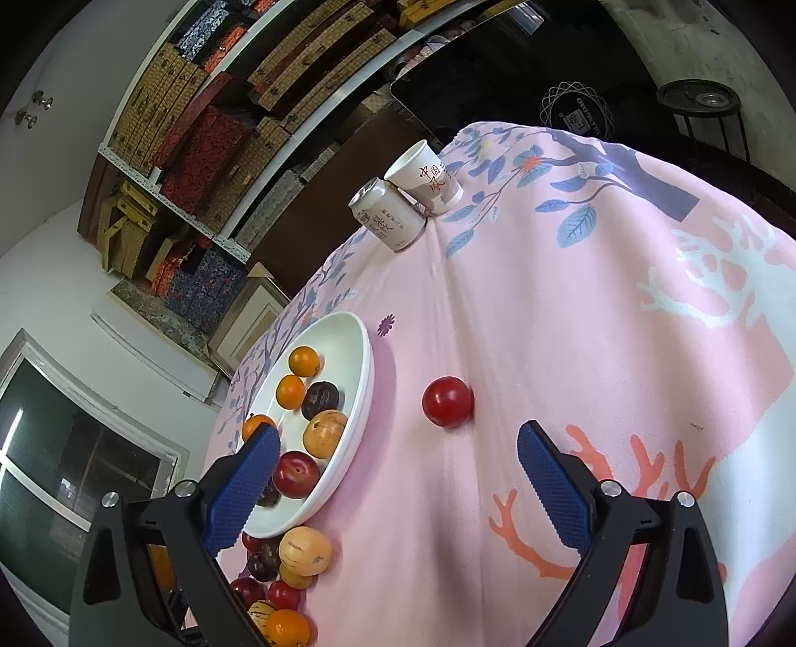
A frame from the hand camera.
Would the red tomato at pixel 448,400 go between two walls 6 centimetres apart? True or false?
true
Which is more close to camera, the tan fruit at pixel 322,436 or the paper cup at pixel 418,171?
tan fruit
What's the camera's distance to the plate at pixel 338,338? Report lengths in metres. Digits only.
0.340
